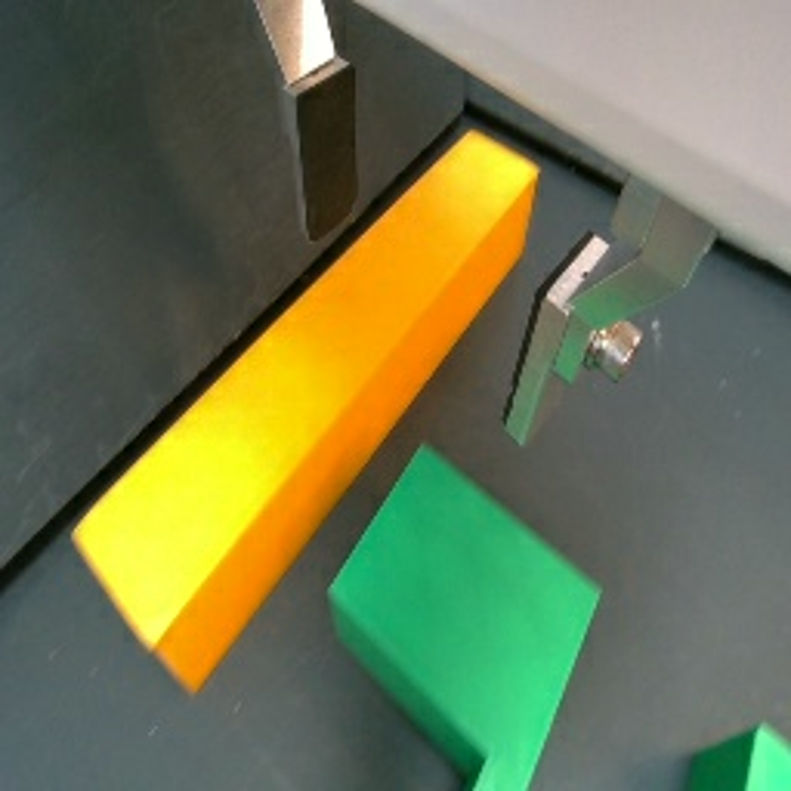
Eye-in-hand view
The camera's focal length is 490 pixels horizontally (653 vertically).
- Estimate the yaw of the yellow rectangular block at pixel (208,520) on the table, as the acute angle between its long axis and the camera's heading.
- approx. 36 degrees
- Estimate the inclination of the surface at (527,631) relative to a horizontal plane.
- approx. 1 degree
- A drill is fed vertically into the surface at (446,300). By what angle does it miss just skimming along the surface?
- approx. 0 degrees
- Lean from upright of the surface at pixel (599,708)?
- approx. 90 degrees
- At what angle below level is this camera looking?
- approx. 52 degrees
